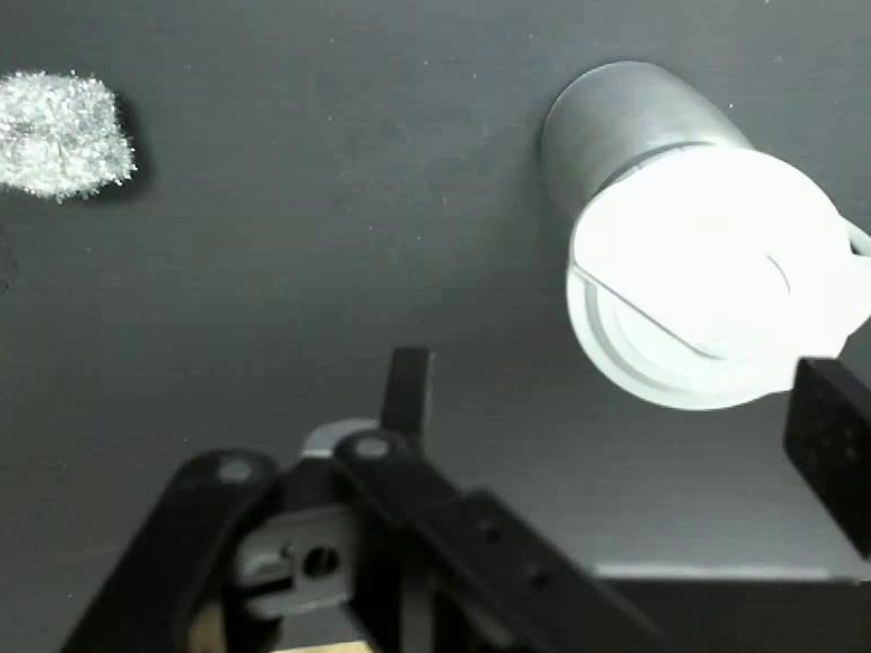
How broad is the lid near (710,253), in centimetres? 8.5 cm
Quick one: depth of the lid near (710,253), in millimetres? 247 mm
